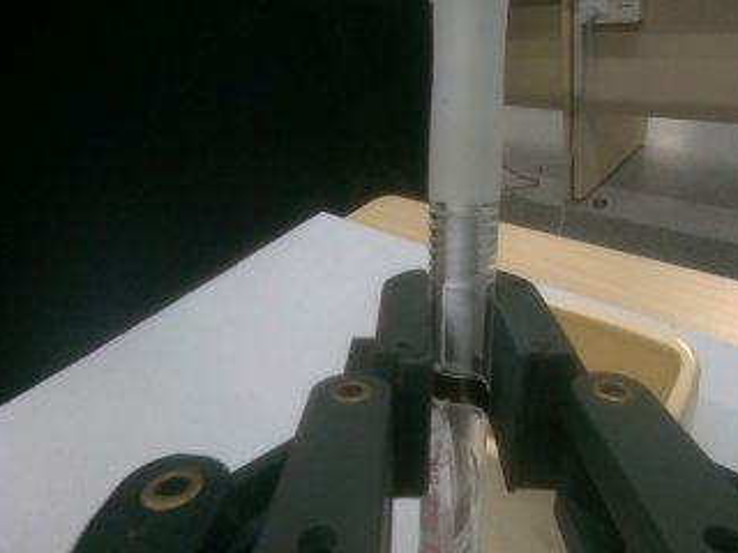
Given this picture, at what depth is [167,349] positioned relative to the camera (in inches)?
17.58

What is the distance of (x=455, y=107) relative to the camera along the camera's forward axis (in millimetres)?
80

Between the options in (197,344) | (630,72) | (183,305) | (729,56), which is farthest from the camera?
(630,72)

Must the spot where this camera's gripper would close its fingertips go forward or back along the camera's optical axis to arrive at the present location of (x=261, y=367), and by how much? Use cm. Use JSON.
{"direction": "forward", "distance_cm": 28.6}

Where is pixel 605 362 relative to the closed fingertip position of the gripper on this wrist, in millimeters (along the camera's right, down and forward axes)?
(85, 31, 99)

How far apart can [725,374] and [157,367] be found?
415 millimetres

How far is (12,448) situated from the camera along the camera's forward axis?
0.389 meters

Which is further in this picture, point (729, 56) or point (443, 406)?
point (729, 56)

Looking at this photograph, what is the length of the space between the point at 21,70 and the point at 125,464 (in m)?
0.575

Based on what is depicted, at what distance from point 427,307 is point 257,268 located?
45.3cm

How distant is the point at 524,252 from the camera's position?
473 mm

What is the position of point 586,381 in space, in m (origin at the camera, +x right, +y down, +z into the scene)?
(0.031, 0.015, 0.069)

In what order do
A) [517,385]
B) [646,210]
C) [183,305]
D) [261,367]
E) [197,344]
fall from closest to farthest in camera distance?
[517,385]
[261,367]
[197,344]
[183,305]
[646,210]

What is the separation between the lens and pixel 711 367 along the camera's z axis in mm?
295

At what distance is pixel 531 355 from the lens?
0.070m

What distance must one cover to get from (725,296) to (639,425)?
39.2cm

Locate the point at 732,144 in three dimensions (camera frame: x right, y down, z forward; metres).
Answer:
(1.454, -0.532, 1.882)

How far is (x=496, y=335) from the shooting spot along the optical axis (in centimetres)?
8.6

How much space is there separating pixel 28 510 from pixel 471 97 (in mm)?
392

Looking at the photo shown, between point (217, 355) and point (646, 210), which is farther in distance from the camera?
point (646, 210)

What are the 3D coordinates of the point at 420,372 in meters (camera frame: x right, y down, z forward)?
(0.008, 0.014, 0.072)

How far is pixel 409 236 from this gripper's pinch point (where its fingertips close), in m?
0.438

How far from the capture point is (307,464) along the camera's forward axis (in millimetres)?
56

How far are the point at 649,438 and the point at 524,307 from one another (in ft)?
0.108

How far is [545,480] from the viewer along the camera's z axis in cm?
7.4

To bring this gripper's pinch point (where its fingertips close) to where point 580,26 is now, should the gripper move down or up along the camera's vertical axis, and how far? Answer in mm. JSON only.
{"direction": "up", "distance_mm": 722}

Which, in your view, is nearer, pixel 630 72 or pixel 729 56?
pixel 729 56
